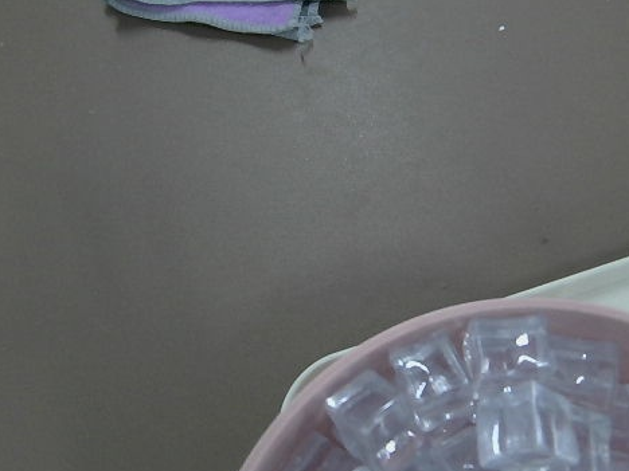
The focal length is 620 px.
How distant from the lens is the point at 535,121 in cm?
32.0

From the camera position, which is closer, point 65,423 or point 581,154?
point 65,423

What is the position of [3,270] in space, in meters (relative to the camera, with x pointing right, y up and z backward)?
(-0.154, -0.018, -0.314)

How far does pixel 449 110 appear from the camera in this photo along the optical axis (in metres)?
0.326

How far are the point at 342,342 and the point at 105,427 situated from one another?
11.5cm

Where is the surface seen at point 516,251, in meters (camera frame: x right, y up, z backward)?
(0.098, -0.008, -0.299)

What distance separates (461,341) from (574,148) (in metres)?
0.164

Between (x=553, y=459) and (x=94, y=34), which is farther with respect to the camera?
(x=94, y=34)

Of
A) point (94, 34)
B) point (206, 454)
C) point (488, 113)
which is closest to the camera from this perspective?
point (206, 454)

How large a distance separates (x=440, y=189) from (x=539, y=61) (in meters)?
0.093

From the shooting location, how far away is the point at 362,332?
0.956ft

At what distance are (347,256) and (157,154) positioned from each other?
11.4cm

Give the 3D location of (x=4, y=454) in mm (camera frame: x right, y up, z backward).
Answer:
(-141, -100, -286)

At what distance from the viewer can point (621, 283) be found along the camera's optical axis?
0.941 feet

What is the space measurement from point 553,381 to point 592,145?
0.166 meters

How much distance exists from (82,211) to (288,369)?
134mm

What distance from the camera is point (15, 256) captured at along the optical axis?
1.038ft

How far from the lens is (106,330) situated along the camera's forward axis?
0.987ft

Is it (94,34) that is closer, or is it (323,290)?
(323,290)

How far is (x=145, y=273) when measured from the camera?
309 millimetres

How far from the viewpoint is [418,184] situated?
0.314 meters

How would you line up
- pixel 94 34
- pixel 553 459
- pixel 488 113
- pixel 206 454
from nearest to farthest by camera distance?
pixel 553 459 < pixel 206 454 < pixel 488 113 < pixel 94 34

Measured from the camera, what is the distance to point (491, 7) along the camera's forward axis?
34.4 cm
